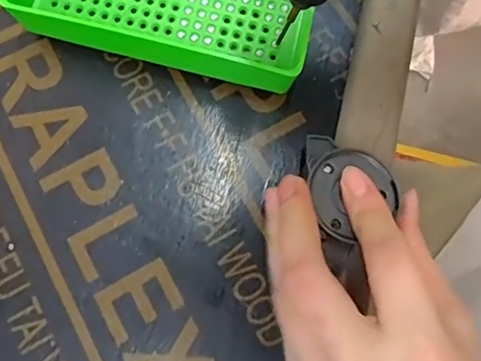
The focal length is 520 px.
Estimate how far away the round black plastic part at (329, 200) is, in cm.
23.8
